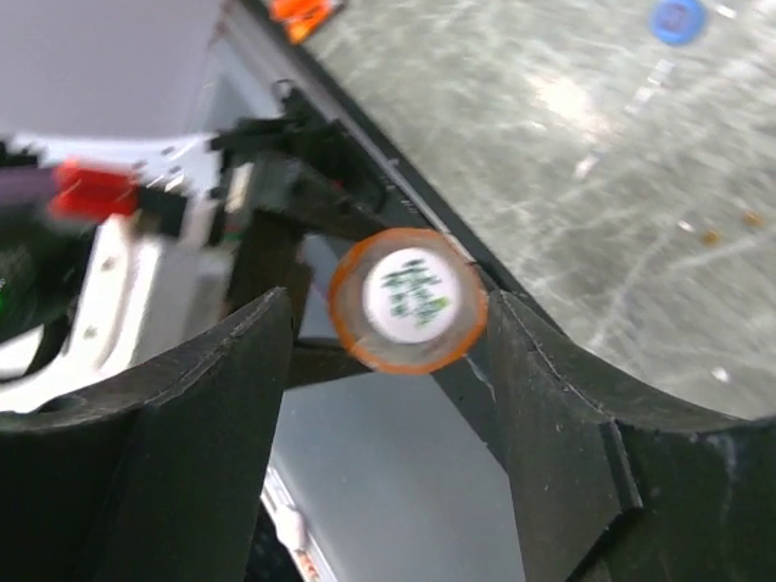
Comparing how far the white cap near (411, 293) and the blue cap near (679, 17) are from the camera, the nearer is the white cap.
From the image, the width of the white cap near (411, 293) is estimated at 32 mm.
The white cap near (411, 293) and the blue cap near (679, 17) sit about 315 mm from each other.
